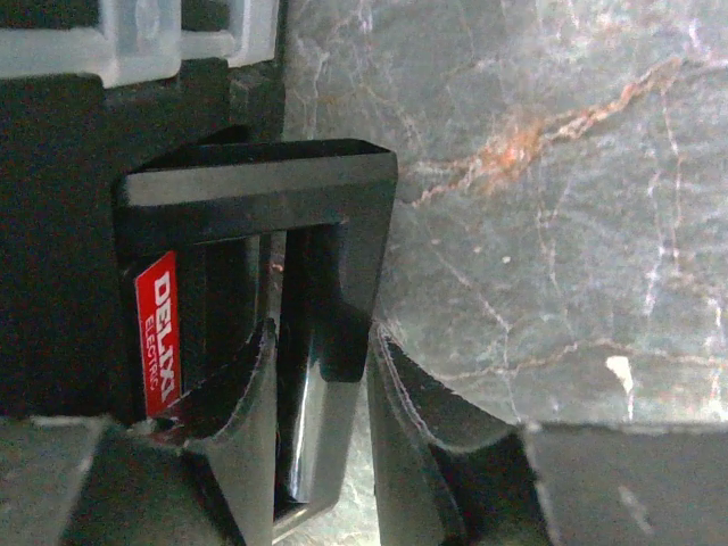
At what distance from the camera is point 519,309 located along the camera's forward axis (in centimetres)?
12.7

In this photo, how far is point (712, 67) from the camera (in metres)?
0.090

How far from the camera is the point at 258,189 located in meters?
0.099

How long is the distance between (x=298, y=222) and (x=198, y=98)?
0.033 metres

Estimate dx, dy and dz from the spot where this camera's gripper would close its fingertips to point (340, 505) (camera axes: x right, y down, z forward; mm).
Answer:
(1, 77, 49)

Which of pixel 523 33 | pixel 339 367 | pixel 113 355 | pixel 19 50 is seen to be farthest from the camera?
pixel 339 367

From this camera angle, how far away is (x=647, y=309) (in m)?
0.109

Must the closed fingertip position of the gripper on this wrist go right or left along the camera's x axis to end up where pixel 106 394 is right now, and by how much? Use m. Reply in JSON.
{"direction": "left", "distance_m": 0.036}

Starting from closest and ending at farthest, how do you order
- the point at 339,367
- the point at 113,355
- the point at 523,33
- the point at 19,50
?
the point at 19,50 → the point at 113,355 → the point at 523,33 → the point at 339,367

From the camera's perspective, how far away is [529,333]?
12.7 centimetres

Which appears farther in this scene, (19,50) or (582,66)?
(582,66)

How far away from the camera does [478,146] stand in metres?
0.121

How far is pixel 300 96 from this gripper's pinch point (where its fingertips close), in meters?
0.072

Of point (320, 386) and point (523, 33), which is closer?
point (523, 33)

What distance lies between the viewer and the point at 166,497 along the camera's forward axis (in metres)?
0.047

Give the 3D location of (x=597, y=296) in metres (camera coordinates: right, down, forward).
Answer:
(0.053, 0.005, 0.114)

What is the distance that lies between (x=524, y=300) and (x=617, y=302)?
0.021 metres

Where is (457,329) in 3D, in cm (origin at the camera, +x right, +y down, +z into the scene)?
(2.6, 1.6, 14.0)

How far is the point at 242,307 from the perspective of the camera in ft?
0.430

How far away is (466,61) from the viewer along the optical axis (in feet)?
0.381

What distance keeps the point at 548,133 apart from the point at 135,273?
0.092 metres

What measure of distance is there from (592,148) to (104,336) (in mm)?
103

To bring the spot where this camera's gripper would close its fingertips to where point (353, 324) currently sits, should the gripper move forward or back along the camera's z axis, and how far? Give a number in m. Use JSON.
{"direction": "back", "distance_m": 0.022}

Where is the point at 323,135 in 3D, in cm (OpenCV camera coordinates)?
(-1.2, -4.2, 14.8)

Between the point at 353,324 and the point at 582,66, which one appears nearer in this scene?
the point at 582,66
